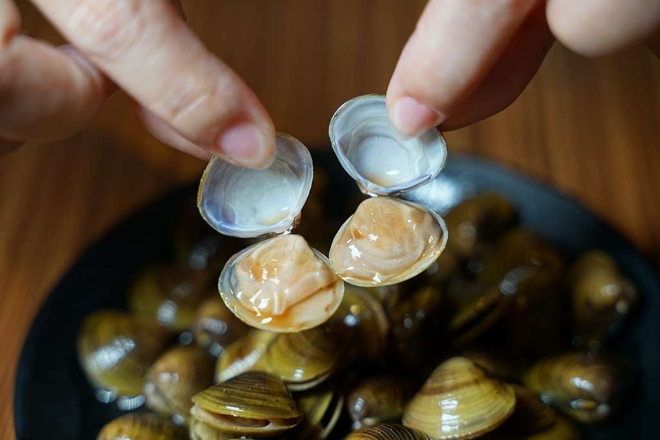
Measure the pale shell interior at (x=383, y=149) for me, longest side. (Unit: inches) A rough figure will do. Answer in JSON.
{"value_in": 1}

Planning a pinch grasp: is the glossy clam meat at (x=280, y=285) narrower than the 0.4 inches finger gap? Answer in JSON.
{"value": false}

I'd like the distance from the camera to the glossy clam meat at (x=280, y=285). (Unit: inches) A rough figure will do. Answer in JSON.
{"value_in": 8}

